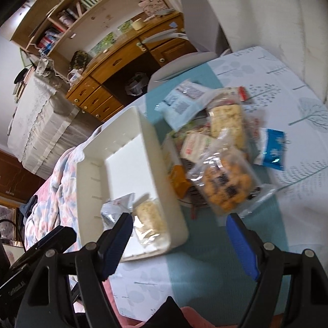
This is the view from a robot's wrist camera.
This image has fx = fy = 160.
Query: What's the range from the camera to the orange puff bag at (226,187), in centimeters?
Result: Estimated at 20.9 cm.
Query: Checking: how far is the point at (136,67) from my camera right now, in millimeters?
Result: 1408 mm.
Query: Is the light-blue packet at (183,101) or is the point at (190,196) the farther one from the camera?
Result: I'd go with the light-blue packet at (183,101).
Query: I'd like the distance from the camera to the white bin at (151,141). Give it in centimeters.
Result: It's roughly 31.8 cm from the lens.
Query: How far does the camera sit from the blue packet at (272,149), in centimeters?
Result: Depth: 21.4 cm.
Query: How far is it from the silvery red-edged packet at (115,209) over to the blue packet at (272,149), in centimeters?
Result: I get 32.3 cm.
